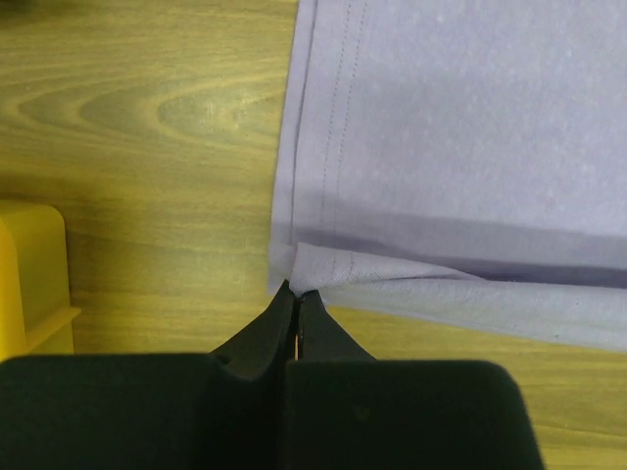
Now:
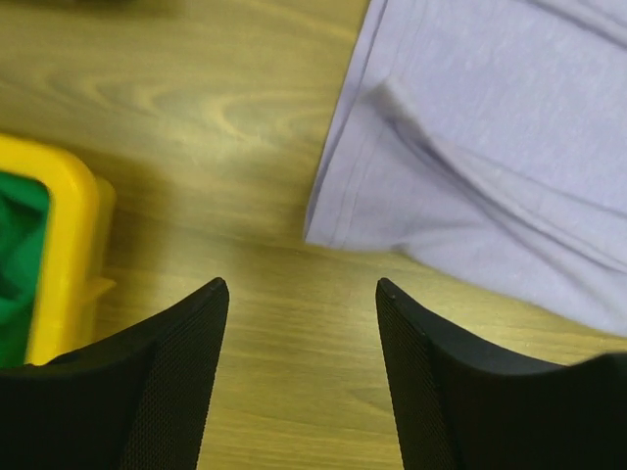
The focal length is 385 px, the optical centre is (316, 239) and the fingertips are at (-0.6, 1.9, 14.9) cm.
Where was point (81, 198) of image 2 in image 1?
out of view
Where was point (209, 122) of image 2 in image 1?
[145, 128]
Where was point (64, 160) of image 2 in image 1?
out of view
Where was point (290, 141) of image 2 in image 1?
[236, 136]
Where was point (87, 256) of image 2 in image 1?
[18, 302]
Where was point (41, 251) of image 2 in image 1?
out of view
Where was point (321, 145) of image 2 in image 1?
[275, 136]
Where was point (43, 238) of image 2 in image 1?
out of view
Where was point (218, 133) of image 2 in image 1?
[157, 139]
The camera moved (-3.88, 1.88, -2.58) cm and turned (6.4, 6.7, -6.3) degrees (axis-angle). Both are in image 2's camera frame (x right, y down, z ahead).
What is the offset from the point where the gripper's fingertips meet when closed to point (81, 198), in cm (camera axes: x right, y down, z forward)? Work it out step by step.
Match in image 1: out of view, so can't triangulate
Estimated depth ≈ 13.7 cm
Right of the camera = (x − centre x) × depth / focal length = (81 − 316) × 13.7 / 385 = -8.4 cm
Down from the camera = (y − centre y) × depth / focal length = (198 − 239) × 13.7 / 385 = -1.5 cm
From the fingertips = (right, down, depth) − fingertips = (-8.4, -1.5, 13.7) − (-0.6, 1.9, 14.9) = (-7.8, -3.4, -1.2) cm
If I closed now, would that point be between the fingertips? no
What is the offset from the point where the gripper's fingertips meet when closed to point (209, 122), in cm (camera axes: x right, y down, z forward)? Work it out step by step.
Match in image 1: (145, 128)
Lens distortion: small
With the camera's turn undone = (145, 128) rotated by (-6.4, -6.7, 6.3) degrees = (106, 147)
Parallax in x = 106 − 209 = -103 px
Pixels from centre = 106 − 316 = -210 px
Depth = (focal length × move right − pixels from centre × move ahead) / parallax = (385 × (-3.88) − (-210) × (-2.58)) / (-103) = (-1493.8 − 541.8) / (-103) = -2035.6 / (-103) = 19.8 cm
Right of the camera = (x − centre x) × depth / focal length = (209 − 316) × 19.8 / 385 = -5.5 cm
Down from the camera = (y − centre y) × depth / focal length = (122 − 239) × 19.8 / 385 = -6.0 cm
From the fingertips = (right, down, depth) − fingertips = (-5.5, -6.0, 19.8) − (-0.6, 1.9, 14.9) = (-4.9, -7.9, 4.9) cm
If I closed now, would that point be between the fingertips? no
